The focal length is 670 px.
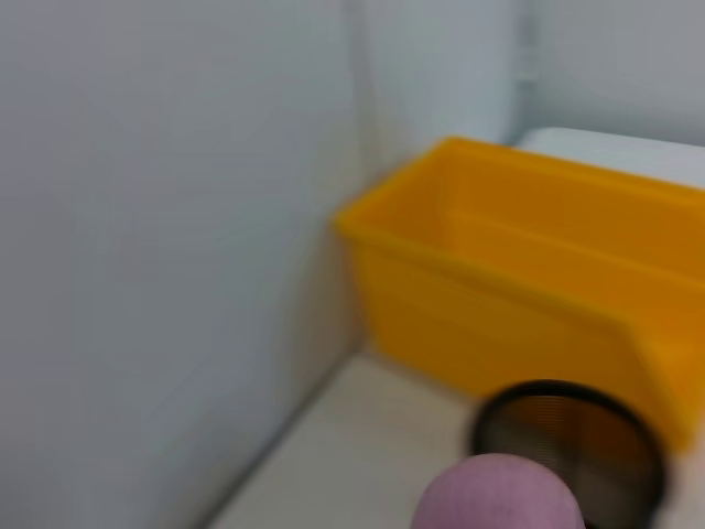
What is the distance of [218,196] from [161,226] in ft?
0.125

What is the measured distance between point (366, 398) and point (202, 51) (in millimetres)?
256

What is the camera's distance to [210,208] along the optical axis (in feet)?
1.089

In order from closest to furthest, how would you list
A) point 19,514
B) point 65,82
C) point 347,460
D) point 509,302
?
point 65,82, point 19,514, point 509,302, point 347,460

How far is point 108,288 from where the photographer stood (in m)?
0.293

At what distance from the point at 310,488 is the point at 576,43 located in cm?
56.8

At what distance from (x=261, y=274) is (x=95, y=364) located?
11.3cm

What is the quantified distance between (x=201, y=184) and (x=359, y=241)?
131 mm

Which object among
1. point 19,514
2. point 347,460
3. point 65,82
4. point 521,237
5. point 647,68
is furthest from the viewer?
point 647,68

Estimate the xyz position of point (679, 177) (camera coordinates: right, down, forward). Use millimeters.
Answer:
(319, -86, 648)

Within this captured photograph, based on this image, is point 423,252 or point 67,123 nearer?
point 67,123

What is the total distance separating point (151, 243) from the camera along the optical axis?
306 mm

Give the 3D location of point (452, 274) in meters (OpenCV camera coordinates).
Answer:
(0.062, 0.004, 0.387)

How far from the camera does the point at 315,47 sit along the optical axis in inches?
14.88

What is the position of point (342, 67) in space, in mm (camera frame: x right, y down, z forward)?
(-2, -121, 407)

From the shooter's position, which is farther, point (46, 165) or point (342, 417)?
point (342, 417)

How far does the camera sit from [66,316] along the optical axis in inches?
10.94

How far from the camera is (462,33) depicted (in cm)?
57.6

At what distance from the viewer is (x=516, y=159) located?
1.521ft

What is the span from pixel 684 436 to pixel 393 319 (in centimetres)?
18.6

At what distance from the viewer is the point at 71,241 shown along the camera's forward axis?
26.7 cm

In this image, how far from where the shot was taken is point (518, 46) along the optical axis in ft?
2.376

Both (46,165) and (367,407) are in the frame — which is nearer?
(46,165)
